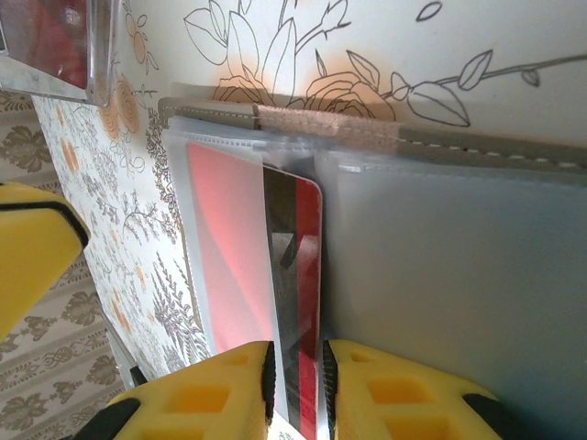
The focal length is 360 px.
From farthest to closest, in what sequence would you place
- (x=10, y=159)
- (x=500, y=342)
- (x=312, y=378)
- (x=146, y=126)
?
(x=10, y=159)
(x=146, y=126)
(x=312, y=378)
(x=500, y=342)

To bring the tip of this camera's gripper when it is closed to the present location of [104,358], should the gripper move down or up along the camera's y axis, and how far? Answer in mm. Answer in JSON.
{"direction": "down", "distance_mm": 227}

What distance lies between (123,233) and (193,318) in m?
0.12

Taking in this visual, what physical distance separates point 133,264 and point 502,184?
0.29 metres

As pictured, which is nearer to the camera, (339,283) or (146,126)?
(339,283)

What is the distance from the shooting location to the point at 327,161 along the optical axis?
72mm

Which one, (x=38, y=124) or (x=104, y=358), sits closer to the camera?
(x=38, y=124)

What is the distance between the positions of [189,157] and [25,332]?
652mm

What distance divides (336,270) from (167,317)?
208 mm

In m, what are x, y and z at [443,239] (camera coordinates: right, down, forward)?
(0.025, 0.003, 0.061)

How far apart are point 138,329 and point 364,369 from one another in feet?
1.17

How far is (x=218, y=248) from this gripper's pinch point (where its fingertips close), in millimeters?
43

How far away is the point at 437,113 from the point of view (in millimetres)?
60

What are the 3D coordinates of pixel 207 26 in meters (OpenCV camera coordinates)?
(-0.026, -0.057, 0.104)

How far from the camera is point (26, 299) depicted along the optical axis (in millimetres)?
92

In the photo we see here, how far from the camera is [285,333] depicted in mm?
97

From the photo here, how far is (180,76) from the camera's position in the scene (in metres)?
0.13

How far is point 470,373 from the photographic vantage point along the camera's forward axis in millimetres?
68

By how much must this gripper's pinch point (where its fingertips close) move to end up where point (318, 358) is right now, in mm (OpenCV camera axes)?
(5, 0, -2)

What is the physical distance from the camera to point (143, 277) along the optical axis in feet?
0.90

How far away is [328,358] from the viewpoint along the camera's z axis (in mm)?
84

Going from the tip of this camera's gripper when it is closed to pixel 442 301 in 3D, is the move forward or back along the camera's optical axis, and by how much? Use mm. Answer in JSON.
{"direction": "back", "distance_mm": 28}

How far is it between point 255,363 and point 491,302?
0.05m

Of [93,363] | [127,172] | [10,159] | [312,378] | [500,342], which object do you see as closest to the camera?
[500,342]

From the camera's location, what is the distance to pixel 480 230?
0.06 meters

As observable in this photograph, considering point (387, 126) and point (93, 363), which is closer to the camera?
point (387, 126)

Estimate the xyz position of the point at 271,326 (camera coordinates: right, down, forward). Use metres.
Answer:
(-0.007, 0.031, 0.103)
